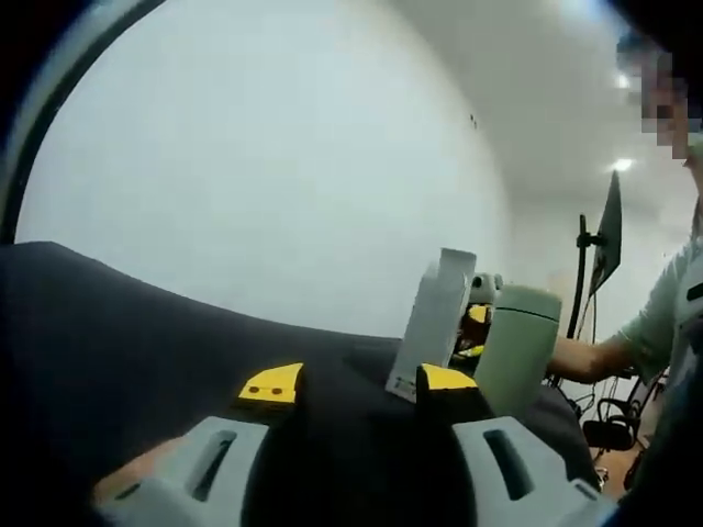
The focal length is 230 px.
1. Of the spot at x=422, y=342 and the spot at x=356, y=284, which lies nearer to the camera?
The spot at x=422, y=342
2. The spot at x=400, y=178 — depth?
Approximately 80.5 cm
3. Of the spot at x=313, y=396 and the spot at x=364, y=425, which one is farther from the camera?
The spot at x=313, y=396
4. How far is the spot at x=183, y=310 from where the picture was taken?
Approximately 30.6 cm
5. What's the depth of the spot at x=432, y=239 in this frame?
Approximately 99.4 cm
